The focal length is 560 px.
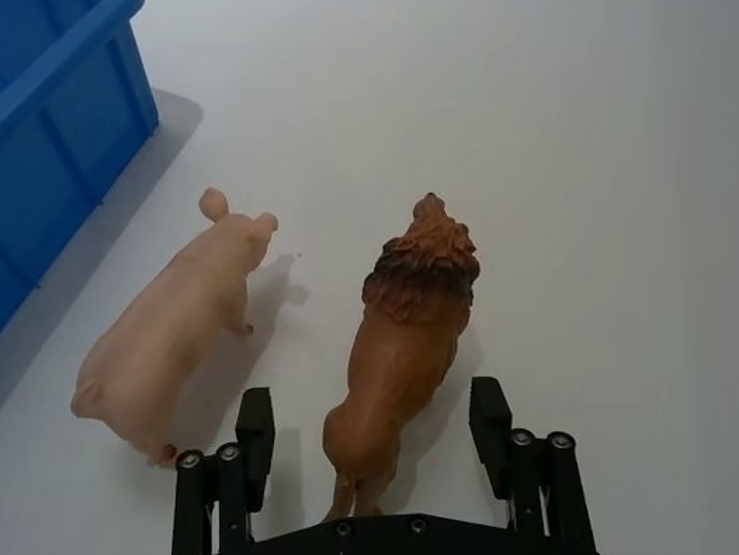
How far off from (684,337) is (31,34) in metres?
0.32

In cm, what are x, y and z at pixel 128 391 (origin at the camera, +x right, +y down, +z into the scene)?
(-6.7, 3.2, 15.3)

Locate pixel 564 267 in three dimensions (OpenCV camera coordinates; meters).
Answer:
(0.083, -0.004, 0.238)

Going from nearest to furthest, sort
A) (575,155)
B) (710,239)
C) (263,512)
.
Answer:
1. (263,512)
2. (710,239)
3. (575,155)

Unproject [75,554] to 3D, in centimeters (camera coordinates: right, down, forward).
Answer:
(-9.1, 8.5, 17.0)

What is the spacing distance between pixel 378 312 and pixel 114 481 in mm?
105

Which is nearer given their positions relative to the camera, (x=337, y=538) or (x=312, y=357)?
(x=337, y=538)

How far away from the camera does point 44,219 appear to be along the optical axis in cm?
21.3

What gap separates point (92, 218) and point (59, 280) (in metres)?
0.03

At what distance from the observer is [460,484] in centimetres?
18.6

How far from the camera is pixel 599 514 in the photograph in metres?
0.18

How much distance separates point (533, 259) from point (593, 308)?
32 millimetres

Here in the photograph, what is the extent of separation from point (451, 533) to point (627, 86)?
0.28 meters

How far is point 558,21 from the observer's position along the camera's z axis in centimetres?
33.9

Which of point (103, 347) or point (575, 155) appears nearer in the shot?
point (103, 347)

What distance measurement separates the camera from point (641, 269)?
0.24 meters

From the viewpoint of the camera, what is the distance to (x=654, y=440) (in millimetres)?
197

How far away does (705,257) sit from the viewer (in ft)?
0.80

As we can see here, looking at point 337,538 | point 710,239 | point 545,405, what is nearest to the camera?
point 337,538

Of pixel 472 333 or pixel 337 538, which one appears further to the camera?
pixel 472 333

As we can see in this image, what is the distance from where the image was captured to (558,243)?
0.24m

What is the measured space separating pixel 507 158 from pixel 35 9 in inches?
9.09

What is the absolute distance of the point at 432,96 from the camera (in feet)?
0.98
